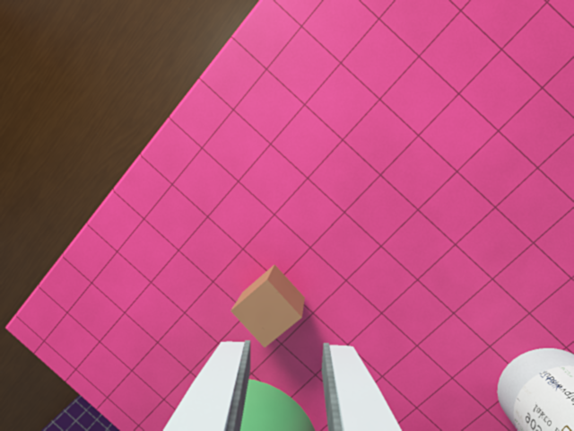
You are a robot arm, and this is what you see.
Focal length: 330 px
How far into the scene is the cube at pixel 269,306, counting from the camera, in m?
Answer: That's 0.152 metres.
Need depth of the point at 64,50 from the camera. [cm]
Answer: Estimated at 104.3 centimetres.
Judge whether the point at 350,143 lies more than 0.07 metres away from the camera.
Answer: yes
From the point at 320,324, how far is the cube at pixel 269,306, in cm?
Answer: My estimate is 3.8 centimetres.
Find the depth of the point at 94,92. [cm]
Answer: Maybe 105.2 centimetres.
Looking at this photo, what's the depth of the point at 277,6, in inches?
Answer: I'd say 6.1 inches.
